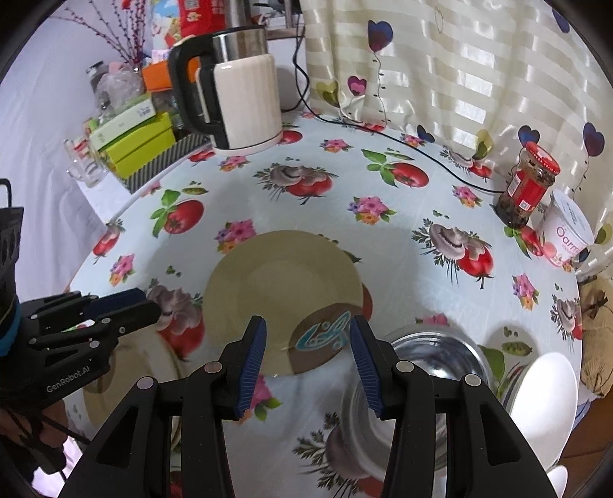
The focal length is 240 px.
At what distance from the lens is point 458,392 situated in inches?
2.38

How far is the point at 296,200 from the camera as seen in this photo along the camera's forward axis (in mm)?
304

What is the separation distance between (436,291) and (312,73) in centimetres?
44.7

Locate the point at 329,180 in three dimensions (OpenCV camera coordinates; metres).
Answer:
(0.034, -0.116, 0.326)

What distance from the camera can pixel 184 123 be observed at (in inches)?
10.97

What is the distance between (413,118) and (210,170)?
399mm

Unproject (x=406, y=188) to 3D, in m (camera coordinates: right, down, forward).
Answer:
(0.148, -0.106, 0.314)

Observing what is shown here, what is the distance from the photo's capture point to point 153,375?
17.8cm

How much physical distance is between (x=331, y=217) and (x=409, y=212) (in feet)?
0.346

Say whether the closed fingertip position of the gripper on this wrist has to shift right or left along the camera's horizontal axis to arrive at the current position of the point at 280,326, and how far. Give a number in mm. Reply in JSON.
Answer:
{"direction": "left", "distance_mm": 24}

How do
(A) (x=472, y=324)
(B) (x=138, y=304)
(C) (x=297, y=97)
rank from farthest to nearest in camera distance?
(C) (x=297, y=97)
(A) (x=472, y=324)
(B) (x=138, y=304)

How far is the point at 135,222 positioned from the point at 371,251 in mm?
360

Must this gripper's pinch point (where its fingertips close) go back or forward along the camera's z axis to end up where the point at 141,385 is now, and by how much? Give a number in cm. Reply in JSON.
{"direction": "back", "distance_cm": 7.0}

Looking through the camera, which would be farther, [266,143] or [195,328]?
[266,143]

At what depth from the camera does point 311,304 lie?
0.212 meters

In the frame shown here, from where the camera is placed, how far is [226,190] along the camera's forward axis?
32.6 centimetres

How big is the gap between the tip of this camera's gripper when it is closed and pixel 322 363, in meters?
0.061

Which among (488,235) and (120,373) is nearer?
(120,373)

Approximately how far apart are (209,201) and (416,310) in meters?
0.302

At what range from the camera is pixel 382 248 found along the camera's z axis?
0.253 m

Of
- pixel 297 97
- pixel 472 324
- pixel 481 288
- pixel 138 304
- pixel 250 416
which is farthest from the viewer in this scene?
pixel 297 97

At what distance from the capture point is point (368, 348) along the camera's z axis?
0.087 metres

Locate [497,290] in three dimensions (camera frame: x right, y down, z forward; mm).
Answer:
(230, 36, 213)

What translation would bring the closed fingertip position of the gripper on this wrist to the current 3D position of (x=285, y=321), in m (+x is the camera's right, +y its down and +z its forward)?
(-0.020, 0.018, 0.076)

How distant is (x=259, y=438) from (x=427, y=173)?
0.422m

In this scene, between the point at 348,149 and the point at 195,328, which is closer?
the point at 195,328

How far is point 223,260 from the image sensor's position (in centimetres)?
23.4
